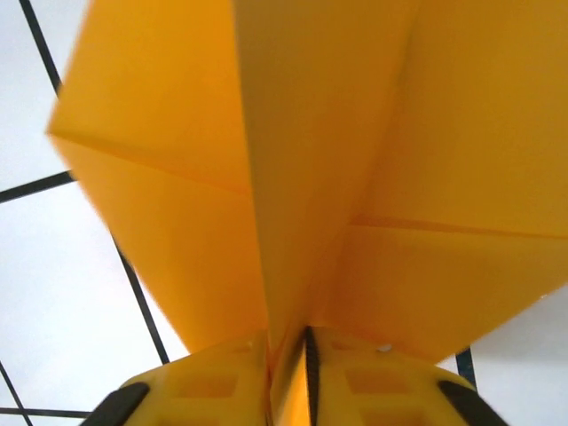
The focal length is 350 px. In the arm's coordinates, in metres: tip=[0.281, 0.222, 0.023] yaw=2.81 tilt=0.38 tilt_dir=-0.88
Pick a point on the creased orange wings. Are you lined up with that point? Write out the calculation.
Creased orange wings: pixel (311, 160)
Spot straight below the gripper: (303, 323)
Offset right in the picture: about 0.005 m
Offset up in the picture: about 0.049 m
Picture right, in the arm's axes = (cos(yaw), sin(yaw)) = (cos(2.81), sin(2.81)) = (-0.946, 0.326)
Picture up, in the arm's axes = (-sin(yaw), cos(yaw)) = (-0.326, -0.946)
Move = offset right * picture right + offset up * picture up = 0.005 * (-0.946, 0.326) + 0.049 * (-0.326, -0.946) = (-0.021, -0.045) m
New position = tip + move = (0.281, 0.222) + (-0.021, -0.045) = (0.260, 0.177) m
Length of the move = sqrt((-0.021)^2 + (-0.045)^2) = 0.050 m
Lined up (within 0.02 m)? 0.050 >= 0.02, so no
